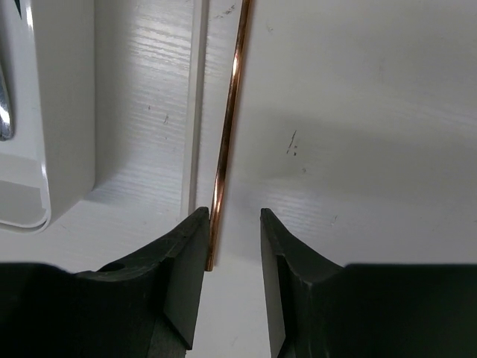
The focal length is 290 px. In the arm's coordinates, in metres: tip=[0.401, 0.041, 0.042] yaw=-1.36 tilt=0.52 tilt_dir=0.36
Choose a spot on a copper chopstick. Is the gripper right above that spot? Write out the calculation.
Copper chopstick: pixel (219, 188)
Where the gripper would land: (239, 193)
Error right in the image ≈ -0.012 m
Error up in the image ≈ 0.003 m
Image right, in the arm's axes = (cos(yaw), sin(yaw)) = (cos(-1.36), sin(-1.36)) = (0.209, -0.978)
Image up, in the arm's axes = (-sin(yaw), cos(yaw)) = (0.978, 0.209)
Move = error right × image right + error up × image up = -0.012 × (0.209, -0.978) + 0.003 × (0.978, 0.209) = (0.000, 0.012) m
Goal = tip + move = (0.401, 0.041) + (0.000, 0.012) = (0.401, 0.053) m
Length of the move = √(0.000² + 0.012²) = 0.012 m
Lined up (within 0.02 m)? 0.012 < 0.02, so yes
